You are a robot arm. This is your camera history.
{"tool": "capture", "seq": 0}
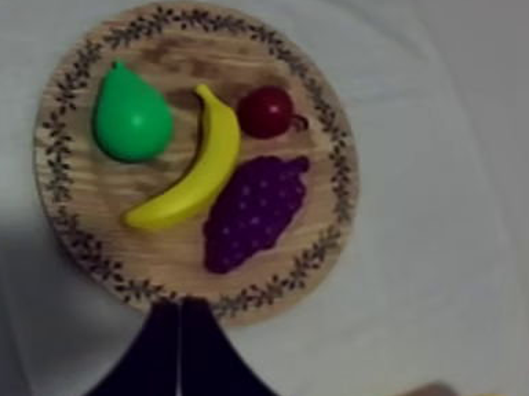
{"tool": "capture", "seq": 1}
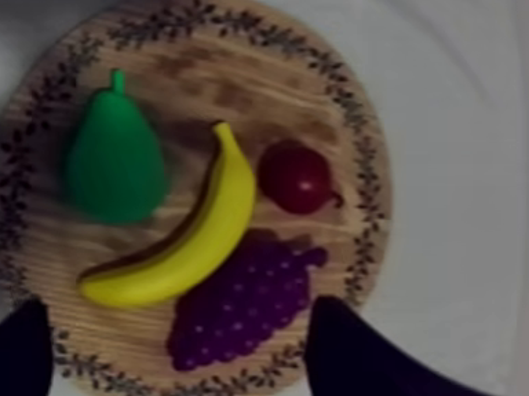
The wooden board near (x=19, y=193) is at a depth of 31.0 cm.
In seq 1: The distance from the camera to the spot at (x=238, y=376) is 38.8 cm.
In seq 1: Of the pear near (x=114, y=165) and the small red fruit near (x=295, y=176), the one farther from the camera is the small red fruit.
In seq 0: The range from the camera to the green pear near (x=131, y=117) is 40.3 cm.
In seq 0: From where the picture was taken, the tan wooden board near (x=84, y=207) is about 41.0 cm away.
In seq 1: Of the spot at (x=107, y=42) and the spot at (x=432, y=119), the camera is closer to the spot at (x=107, y=42).
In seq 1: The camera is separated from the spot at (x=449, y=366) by 50.5 cm.
